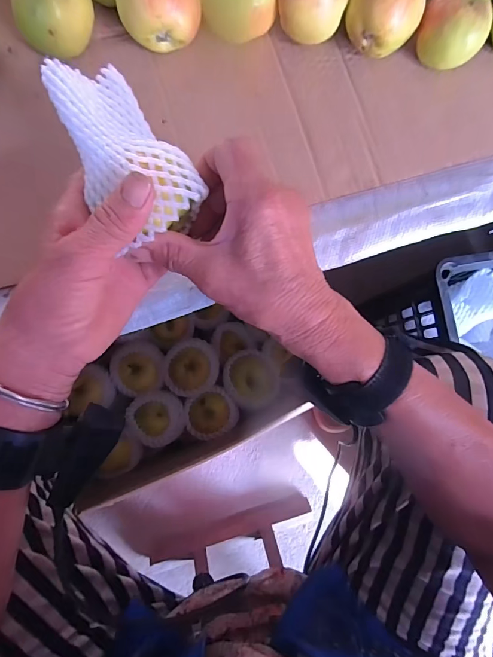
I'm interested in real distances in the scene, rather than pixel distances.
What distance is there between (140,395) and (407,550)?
15.65 inches

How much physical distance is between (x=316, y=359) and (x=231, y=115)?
0.256 metres

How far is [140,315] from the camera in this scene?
31.8cm

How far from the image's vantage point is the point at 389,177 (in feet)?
1.140

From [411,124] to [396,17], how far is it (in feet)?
0.274

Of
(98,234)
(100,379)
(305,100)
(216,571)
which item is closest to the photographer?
(98,234)

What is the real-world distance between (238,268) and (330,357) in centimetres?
7.8

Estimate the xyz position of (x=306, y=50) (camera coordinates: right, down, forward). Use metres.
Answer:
(0.058, -0.266, 0.359)

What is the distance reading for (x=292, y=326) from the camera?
0.224m

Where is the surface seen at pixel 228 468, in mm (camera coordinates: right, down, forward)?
(-35, 276, 703)

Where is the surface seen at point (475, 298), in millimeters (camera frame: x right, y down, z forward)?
(333, -43, 518)

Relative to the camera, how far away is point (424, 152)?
0.354m

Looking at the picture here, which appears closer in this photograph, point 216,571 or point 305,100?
point 305,100

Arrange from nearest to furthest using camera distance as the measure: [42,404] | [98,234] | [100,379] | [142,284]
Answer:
[98,234]
[42,404]
[142,284]
[100,379]

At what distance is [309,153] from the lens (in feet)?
1.131

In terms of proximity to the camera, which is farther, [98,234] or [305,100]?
[305,100]

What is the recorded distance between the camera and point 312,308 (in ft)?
0.723

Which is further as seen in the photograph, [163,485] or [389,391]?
[163,485]

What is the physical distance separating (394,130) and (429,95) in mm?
54

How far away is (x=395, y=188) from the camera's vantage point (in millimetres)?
352

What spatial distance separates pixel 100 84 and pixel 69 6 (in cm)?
11.9

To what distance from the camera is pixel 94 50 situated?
34.4 centimetres

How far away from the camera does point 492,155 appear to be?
0.360 metres
